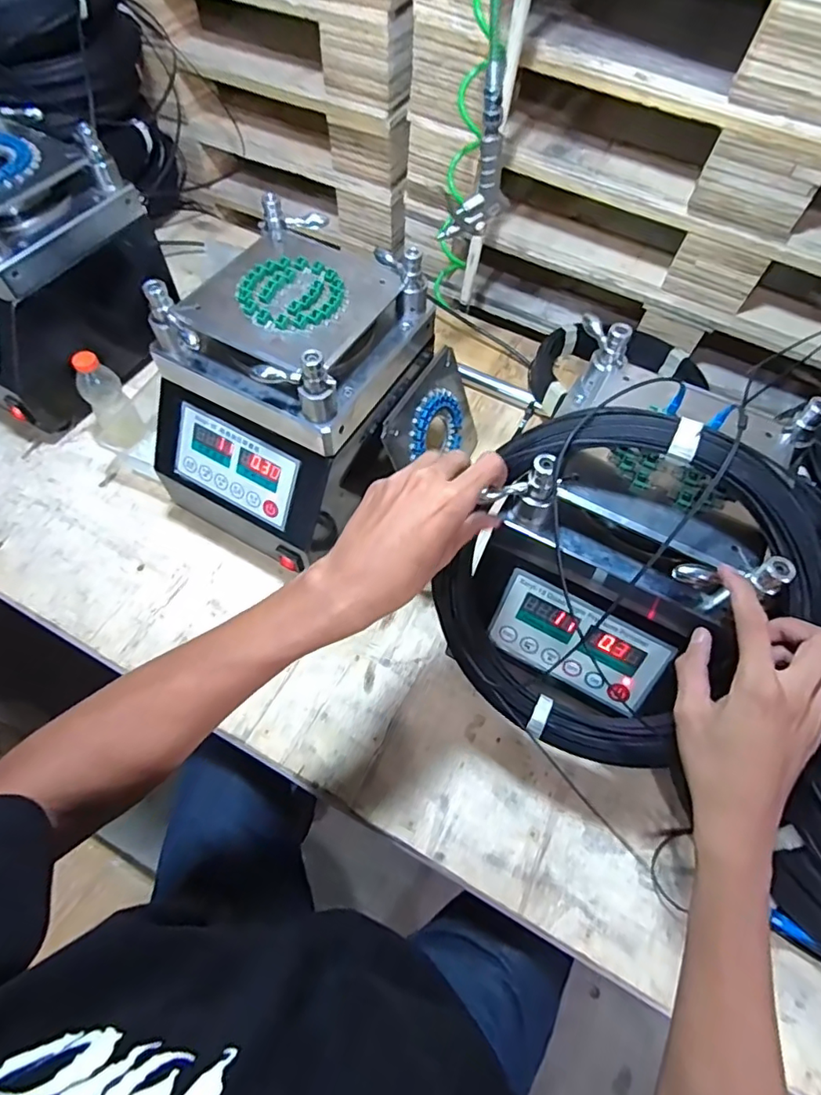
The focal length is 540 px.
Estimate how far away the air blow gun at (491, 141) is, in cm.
63.2
